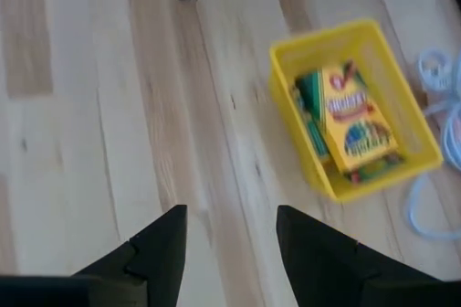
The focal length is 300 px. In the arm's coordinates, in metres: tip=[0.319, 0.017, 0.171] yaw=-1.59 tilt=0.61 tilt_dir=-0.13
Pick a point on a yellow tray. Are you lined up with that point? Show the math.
Yellow tray: at (413, 139)
Going straight down, the gripper lands at: (200, 232)
Offset right in the picture: about 0.197 m
Offset up in the picture: about 0.086 m
Picture right, in the arm's axes = (cos(yaw), sin(yaw)) = (cos(-1.59), sin(-1.59)) = (-0.019, -1.000)
Picture up, in the arm's axes = (-sin(yaw), cos(yaw)) = (1.000, -0.019)
Move = offset right * picture right + offset up * picture up = 0.197 * (-0.019, -1.000) + 0.086 * (1.000, -0.019) = (0.082, -0.199) m
New position = tip + move = (0.319, 0.017) + (0.082, -0.199) = (0.401, -0.182) m
Distance to move = sqrt(0.082^2 + (-0.199)^2) = 0.215 m
Lined up (within 0.02 m)? 0.215 >= 0.02, so no
